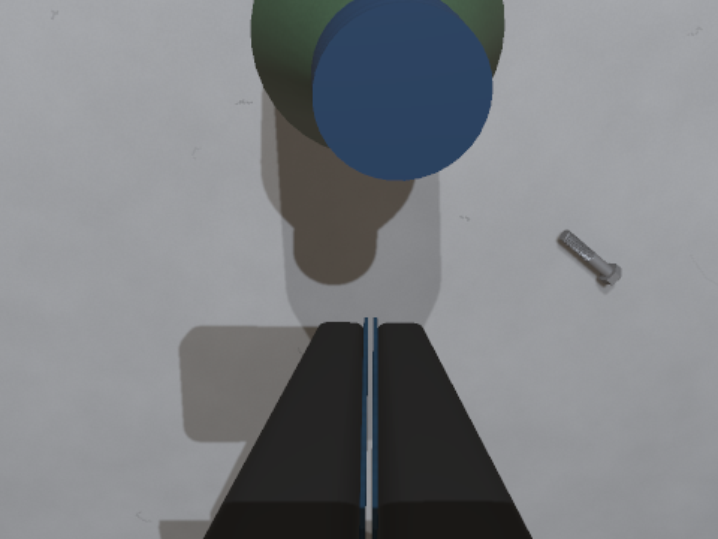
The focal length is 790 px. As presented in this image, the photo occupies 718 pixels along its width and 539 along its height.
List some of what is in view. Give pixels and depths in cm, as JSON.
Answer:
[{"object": "bolt", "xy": [593, 258], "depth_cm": 30.8}, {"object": "bottle", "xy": [382, 77], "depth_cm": 12.9}]

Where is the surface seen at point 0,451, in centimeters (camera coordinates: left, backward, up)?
(15.5, -34.1, -7.9)

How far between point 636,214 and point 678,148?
2.9 cm

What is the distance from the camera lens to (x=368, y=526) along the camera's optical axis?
0.379 meters

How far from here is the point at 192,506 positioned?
365mm

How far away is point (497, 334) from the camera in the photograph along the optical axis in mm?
330

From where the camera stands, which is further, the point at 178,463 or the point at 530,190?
the point at 178,463

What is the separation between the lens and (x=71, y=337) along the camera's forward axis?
0.316 metres

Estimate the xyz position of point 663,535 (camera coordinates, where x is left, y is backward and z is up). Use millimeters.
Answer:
(-152, -396, -133)

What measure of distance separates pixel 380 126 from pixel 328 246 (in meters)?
0.173

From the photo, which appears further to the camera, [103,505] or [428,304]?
[103,505]

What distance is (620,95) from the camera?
28.3cm

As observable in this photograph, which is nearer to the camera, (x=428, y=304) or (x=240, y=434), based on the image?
(x=428, y=304)

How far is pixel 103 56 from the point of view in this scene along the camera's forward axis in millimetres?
264

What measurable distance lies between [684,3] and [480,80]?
0.176m

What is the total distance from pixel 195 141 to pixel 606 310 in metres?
0.179

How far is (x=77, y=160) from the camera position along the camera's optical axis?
0.281m

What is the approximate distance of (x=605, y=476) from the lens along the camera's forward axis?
37.4 cm
